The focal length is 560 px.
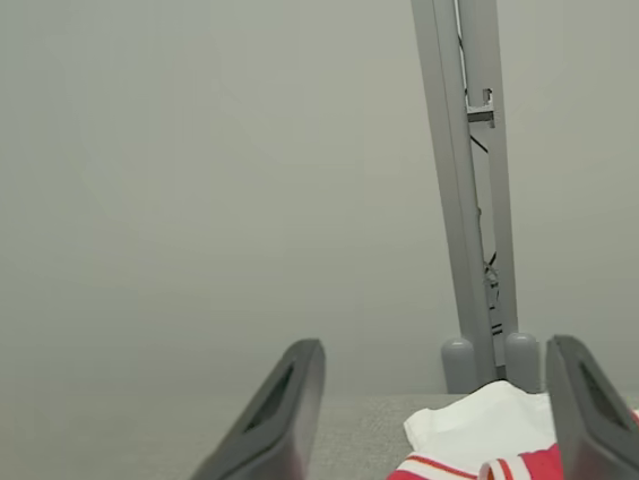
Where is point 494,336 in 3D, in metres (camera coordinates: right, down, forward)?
(0.191, 0.105, 0.588)

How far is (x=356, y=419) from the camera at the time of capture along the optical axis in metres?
0.323

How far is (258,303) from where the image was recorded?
66.6cm

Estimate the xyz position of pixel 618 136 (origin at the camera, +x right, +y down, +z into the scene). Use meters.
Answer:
(0.262, -0.094, 0.469)

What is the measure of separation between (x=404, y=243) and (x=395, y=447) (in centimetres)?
31.8

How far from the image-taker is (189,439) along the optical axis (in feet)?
1.154

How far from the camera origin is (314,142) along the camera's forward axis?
57.0 cm

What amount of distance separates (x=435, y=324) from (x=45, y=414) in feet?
1.203

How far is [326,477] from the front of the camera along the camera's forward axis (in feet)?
0.907

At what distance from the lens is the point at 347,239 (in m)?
0.600

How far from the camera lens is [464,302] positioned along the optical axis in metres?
0.582

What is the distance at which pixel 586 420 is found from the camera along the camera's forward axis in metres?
0.077

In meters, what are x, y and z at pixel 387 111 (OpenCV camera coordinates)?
(0.064, -0.119, 0.536)

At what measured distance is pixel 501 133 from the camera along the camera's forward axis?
0.507 metres
